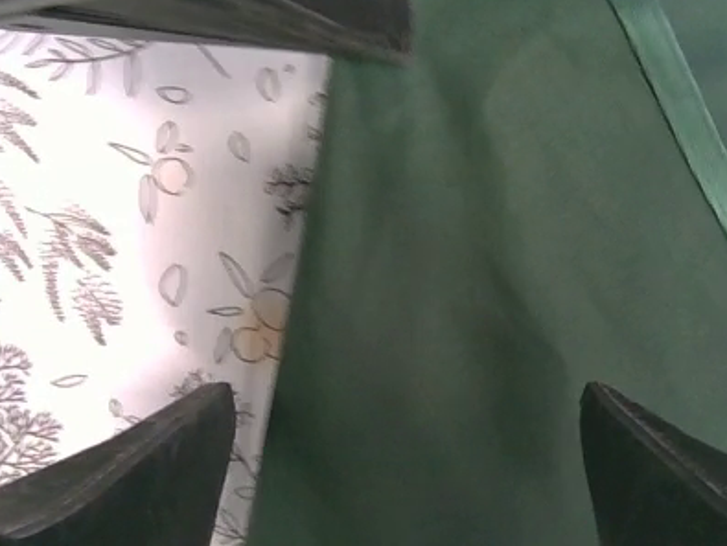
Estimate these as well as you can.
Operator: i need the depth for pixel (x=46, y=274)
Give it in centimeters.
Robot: 16.4 cm
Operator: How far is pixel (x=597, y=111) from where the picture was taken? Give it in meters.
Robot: 0.166 m
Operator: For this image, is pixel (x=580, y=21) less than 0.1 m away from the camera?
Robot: no
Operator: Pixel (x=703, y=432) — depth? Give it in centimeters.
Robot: 17.0 cm
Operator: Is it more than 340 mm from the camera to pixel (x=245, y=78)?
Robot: no
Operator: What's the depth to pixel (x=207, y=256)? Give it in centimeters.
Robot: 16.5 cm
